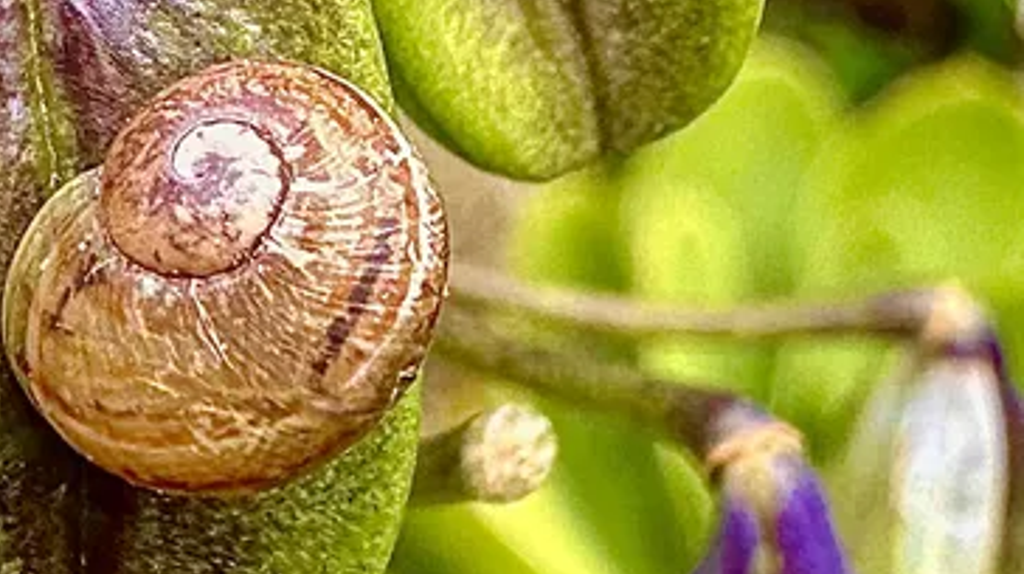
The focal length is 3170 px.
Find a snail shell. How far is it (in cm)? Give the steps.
Location: (229, 285)
Edges: (60, 431), (398, 133)
Size in pixels = √((398 - 60)² + (431 - 133)²) = 451 px
Real size ≈ 1.2 cm
Distance = focal length × real size / size in pixels = 3170 × 1.2 / 451 = 8.4 cm
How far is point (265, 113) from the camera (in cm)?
8.5
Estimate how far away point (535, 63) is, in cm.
10.7
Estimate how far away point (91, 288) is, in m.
0.09
